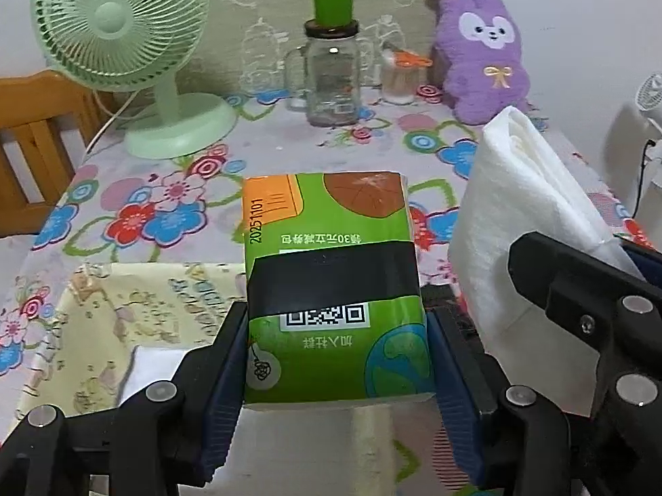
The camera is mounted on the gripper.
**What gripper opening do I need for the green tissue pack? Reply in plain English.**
Roughly 4.7 cm.

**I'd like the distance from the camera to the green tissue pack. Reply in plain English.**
It's roughly 10.7 cm from the lens.

